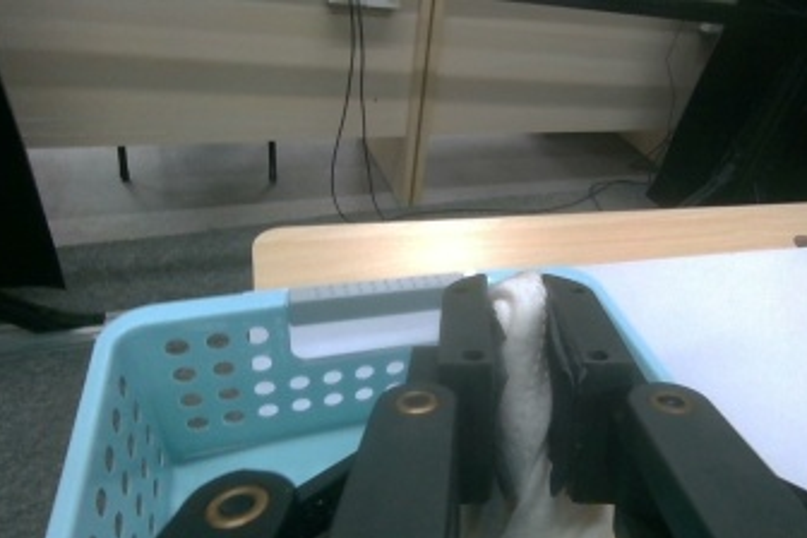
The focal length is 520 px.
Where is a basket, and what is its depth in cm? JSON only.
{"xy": [217, 395], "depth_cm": 22.7}
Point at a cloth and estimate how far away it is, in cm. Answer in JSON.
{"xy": [531, 534], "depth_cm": 8.6}
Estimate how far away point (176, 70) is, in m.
1.14
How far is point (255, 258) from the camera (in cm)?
38.6
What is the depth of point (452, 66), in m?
1.41
